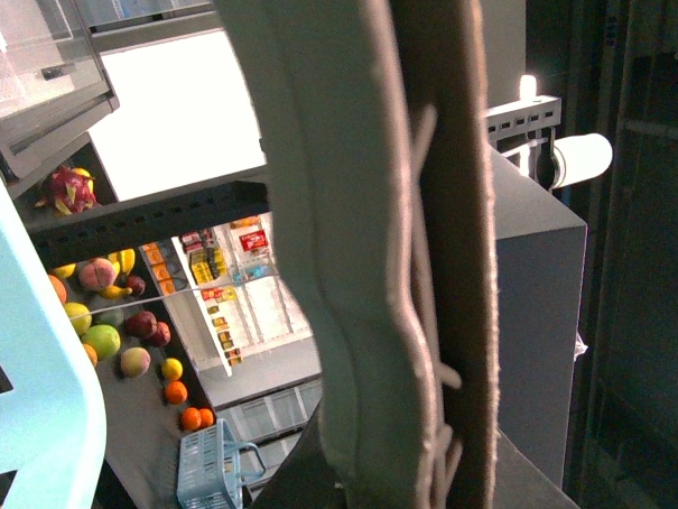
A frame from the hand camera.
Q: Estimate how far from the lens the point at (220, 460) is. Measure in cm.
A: approx. 143.1 centimetres
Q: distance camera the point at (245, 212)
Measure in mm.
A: approx. 634 millimetres
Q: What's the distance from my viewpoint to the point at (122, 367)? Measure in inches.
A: approx. 47.7 inches
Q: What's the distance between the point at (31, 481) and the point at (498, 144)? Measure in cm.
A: approx. 69.5 centimetres
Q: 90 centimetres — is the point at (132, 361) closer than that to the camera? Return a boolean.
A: false
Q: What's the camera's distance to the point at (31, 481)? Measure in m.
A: approx. 0.196 metres
